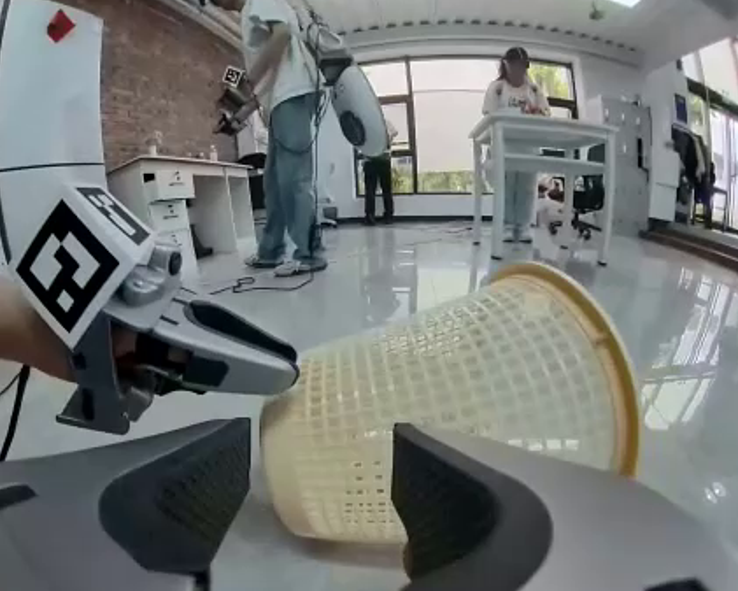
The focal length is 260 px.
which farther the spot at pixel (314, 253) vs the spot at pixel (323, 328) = the spot at pixel (314, 253)
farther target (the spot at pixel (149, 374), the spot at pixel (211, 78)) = the spot at pixel (211, 78)
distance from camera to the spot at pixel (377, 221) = 3.81 metres
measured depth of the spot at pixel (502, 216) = 1.40 metres
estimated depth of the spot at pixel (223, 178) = 1.87 metres
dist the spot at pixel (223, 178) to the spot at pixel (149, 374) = 2.26 metres
